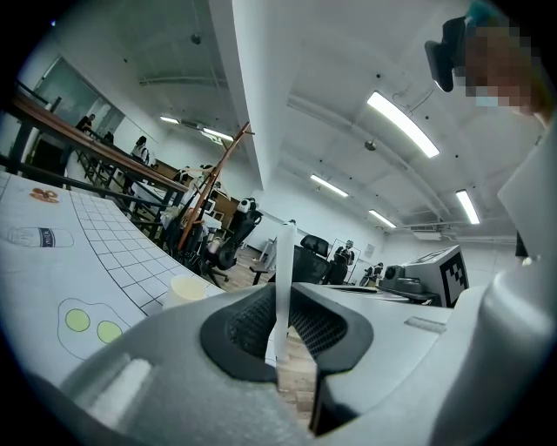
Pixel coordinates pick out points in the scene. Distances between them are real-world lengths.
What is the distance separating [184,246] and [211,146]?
506.3 centimetres

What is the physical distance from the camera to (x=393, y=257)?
4.14 m

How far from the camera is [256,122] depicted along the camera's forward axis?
5.300 ft

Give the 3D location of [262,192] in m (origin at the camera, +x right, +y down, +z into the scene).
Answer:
(-0.633, -1.010, 4.588)

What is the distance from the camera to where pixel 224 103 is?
8.674ft

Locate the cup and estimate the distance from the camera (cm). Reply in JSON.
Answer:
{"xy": [188, 287], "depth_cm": 23.5}

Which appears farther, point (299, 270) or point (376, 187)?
point (376, 187)

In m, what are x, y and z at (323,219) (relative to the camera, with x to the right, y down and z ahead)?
(1.561, -0.020, 4.646)

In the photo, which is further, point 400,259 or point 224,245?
point 400,259

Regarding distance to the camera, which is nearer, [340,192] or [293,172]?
[340,192]

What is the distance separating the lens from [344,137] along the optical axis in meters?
2.43

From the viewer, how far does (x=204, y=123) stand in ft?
12.20

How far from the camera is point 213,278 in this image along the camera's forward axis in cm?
149.0

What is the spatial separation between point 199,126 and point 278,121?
285.5 cm

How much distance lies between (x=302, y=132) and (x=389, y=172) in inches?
93.18

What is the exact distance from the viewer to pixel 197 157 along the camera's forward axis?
4.29m

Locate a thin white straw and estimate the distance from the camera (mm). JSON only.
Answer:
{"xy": [283, 280], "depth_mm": 93}

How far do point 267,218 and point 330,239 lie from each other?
93.79 inches

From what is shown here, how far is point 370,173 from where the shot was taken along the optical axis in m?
3.01
